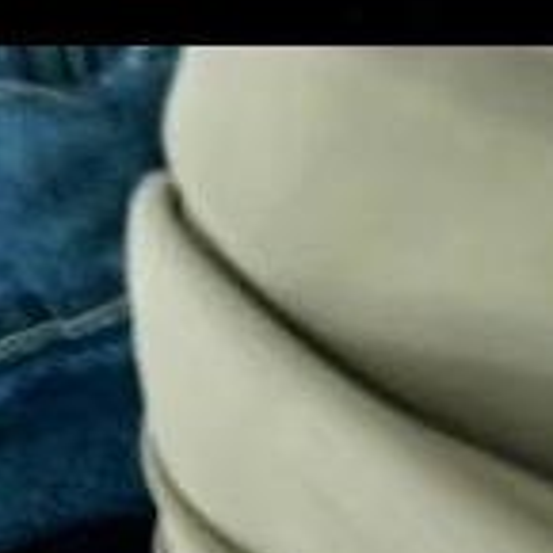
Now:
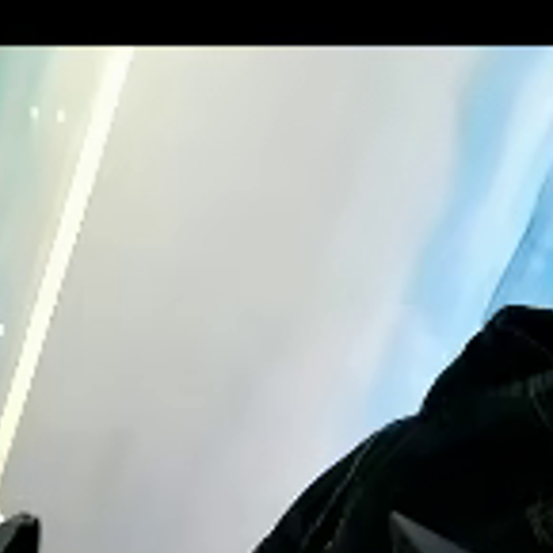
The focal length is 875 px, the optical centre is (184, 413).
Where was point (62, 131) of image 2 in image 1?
out of view
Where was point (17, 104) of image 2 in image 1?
out of view
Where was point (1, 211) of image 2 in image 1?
out of view
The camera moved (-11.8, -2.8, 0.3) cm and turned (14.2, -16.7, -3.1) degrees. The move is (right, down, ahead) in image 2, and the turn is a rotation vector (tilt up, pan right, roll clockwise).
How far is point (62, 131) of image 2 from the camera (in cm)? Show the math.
Same point in image 1: out of view, so can't triangulate
Depth by eye ≈ 53.1 cm
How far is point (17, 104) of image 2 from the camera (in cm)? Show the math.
Same point in image 1: out of view, so can't triangulate
Depth by eye ≈ 58.1 cm
